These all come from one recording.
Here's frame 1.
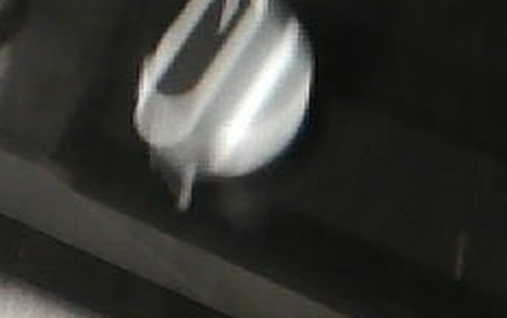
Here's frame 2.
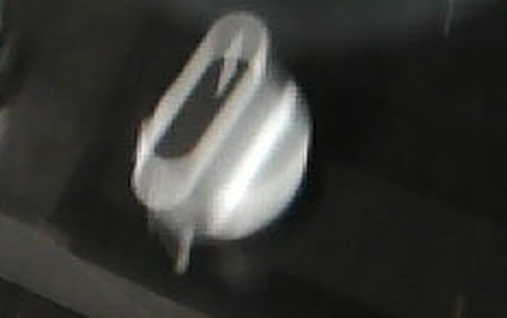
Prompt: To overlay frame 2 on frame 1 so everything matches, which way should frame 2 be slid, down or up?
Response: up

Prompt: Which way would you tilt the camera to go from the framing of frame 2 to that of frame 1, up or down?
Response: down

